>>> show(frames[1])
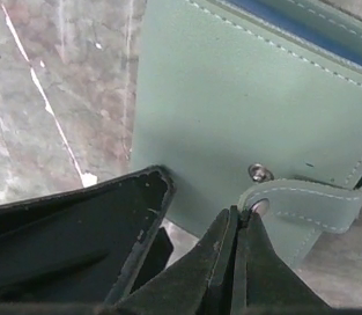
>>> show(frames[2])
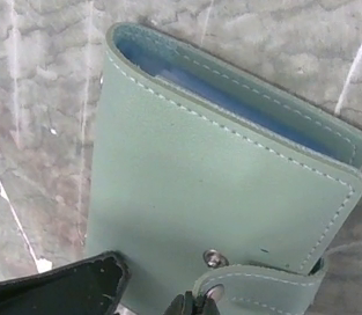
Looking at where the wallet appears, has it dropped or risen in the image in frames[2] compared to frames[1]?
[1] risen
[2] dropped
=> 2
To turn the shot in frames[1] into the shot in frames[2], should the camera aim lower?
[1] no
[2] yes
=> 1
